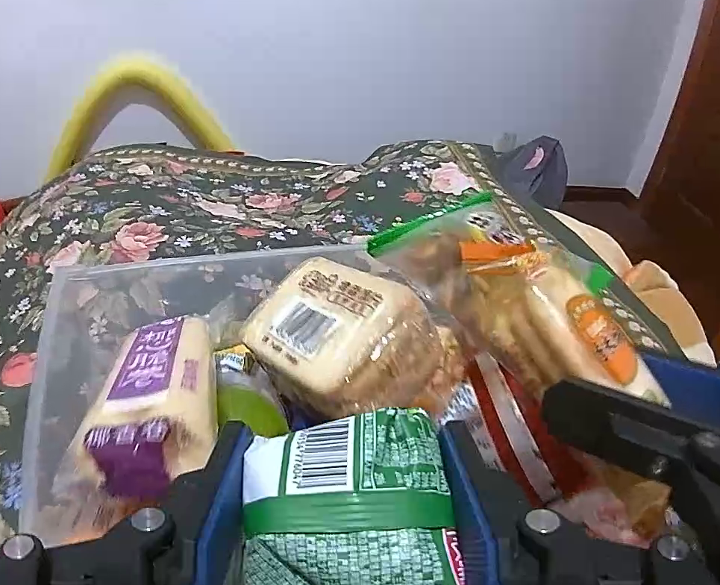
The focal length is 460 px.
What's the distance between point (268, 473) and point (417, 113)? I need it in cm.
The distance of point (268, 473) from point (417, 113) is about 147.9 centimetres.
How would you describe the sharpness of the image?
The image is somewhat soft and grainy, with fine details not rendered crisply.
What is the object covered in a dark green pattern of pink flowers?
It is a piece of floral fabric, such as a bedspread.
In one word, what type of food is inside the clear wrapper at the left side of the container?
Bread
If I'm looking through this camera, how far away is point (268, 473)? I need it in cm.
From where the picture was taken, point (268, 473) is about 9.8 centimetres away.
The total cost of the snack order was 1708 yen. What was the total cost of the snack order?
The total cost of the snack order was 1708 yen.
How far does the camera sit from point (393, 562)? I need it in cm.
Point (393, 562) has a depth from the camera of 8.4 centimetres.
